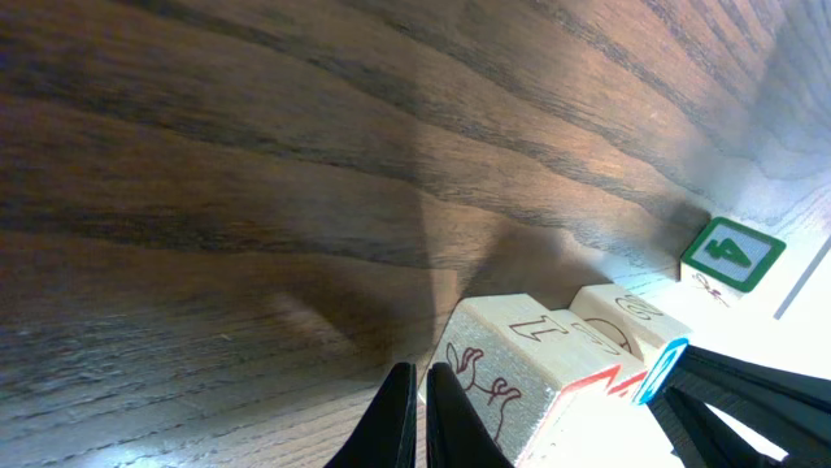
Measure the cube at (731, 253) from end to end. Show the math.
Real size ≈ 3.6 cm
Edges: (703, 292), (751, 229)
Size in pixels = √((751 − 703)² + (292 − 229)²) = 79 px
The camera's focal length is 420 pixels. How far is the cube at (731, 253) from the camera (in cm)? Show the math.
Distance = focal length × real size / size in pixels = 420 × 3.6 / 79 = 19.1 cm
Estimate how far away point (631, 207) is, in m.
0.138
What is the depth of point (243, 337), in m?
0.067
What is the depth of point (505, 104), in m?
0.079
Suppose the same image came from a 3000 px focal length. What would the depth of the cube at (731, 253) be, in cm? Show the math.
Distance = focal length × real size / size in pixels = 3000 × 3.6 / 79 = 136.7 cm
